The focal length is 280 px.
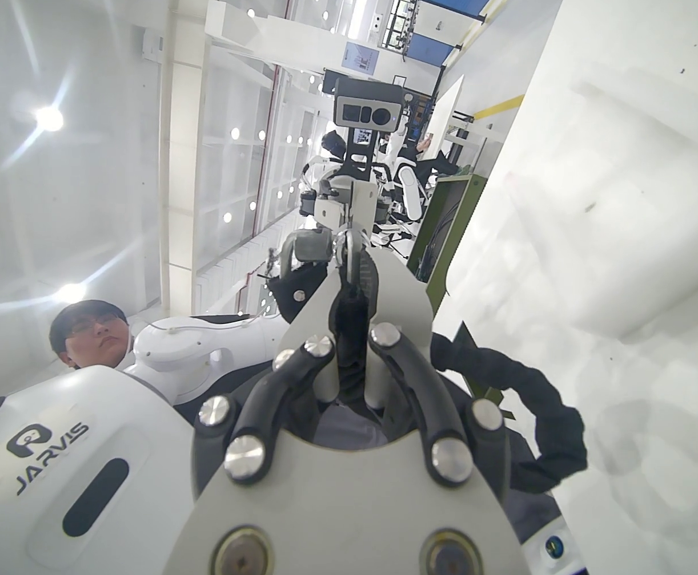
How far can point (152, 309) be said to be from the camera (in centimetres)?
435.5

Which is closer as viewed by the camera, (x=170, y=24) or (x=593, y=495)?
(x=593, y=495)

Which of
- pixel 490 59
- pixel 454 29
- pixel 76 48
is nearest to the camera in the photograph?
pixel 76 48

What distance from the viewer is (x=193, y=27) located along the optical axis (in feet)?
9.682

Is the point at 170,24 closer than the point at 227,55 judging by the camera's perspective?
Yes

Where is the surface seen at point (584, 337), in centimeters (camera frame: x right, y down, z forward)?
(21.9, 4.7, 24.4)

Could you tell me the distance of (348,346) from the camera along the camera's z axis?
12.1cm

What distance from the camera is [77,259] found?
9.873 ft

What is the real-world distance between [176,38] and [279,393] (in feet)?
15.529

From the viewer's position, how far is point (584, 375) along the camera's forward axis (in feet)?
0.772

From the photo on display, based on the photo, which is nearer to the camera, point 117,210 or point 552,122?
point 552,122

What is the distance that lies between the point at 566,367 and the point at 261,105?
249.07 inches

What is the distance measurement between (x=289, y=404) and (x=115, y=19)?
4.421 meters

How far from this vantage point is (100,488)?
0.241 m

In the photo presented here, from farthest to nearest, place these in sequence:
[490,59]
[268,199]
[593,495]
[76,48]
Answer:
[268,199]
[490,59]
[76,48]
[593,495]

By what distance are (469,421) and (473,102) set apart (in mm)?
4623

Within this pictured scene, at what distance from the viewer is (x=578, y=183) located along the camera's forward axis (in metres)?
0.278

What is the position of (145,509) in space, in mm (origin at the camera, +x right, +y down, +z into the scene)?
(-196, 215, 254)

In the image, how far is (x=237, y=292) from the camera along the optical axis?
5856mm

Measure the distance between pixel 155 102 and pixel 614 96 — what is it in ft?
15.047

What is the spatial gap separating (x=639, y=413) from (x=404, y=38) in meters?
6.955

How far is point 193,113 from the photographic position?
10.957 feet

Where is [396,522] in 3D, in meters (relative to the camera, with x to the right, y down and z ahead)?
(0.009, 0.044, 0.051)
